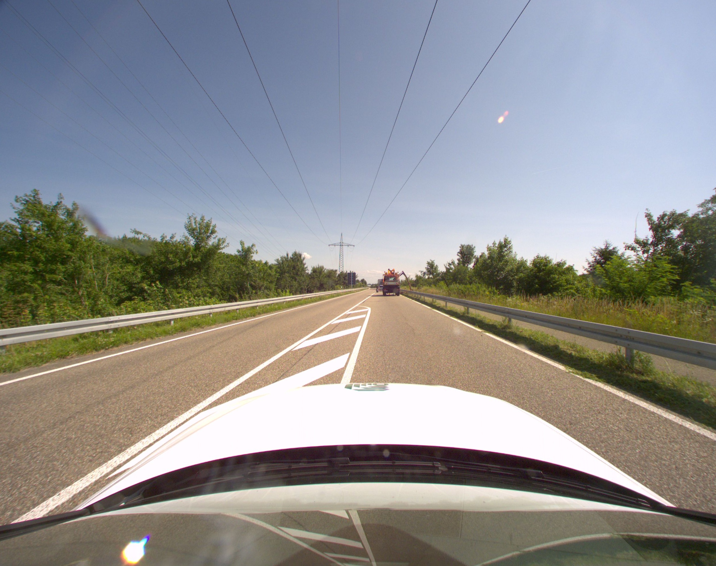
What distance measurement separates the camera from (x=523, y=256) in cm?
3105

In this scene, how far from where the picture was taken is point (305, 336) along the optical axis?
27.2ft

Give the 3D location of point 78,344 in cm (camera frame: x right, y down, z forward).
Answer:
(-663, 145, 624)

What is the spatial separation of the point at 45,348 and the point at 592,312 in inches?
646

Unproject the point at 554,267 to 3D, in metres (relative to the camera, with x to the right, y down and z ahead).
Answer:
(17.26, -1.24, 24.10)

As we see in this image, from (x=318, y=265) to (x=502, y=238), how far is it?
40.5 metres

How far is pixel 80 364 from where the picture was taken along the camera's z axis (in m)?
5.30

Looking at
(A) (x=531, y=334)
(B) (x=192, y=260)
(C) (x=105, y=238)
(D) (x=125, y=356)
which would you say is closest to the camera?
(D) (x=125, y=356)

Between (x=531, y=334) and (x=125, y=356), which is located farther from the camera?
(x=531, y=334)

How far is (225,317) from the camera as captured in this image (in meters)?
11.4

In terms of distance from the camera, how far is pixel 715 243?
39.5 ft

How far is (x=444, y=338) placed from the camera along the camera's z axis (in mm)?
7427

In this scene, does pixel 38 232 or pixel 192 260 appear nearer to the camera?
pixel 38 232

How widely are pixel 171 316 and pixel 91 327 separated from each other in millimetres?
2417

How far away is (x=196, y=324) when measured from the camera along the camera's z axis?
9.76m

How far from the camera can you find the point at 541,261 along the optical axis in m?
25.0

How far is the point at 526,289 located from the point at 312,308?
2088 cm

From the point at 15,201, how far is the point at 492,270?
3188 cm

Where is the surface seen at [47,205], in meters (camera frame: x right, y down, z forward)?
(-12.40, -2.94, 10.52)

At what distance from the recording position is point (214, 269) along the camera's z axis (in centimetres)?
1827

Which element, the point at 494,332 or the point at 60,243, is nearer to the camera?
the point at 494,332

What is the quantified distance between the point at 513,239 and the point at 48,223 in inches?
1266

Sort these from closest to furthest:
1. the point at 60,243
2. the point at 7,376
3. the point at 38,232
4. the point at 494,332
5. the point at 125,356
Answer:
the point at 7,376
the point at 125,356
the point at 494,332
the point at 38,232
the point at 60,243
